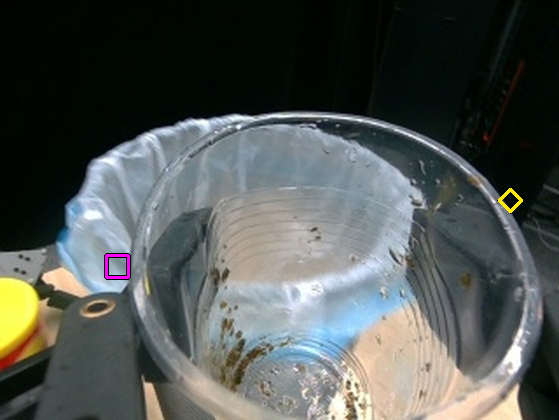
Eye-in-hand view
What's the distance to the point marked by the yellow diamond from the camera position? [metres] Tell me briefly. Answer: The point marked by the yellow diamond sits about 1.73 meters away.
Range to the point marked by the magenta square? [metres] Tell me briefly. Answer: I'd say 0.24 meters.
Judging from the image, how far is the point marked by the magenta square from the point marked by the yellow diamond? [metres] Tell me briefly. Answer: Around 1.90 meters, point to point.
